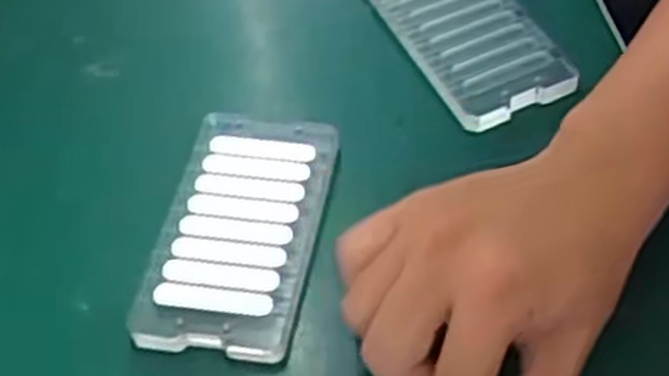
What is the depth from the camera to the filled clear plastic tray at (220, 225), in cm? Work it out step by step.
Edge pixels: (240, 115), (179, 353)
Real size across the line of sight ≈ 11.4 cm
Size in pixels = sqrt((240 - 179)^2 + (353 - 115)^2) = 246 px
Focal length ≈ 960 px
Distance from the camera = focal length * real size / size in pixels = 960 * 11.4 / 246 = 44.5 cm
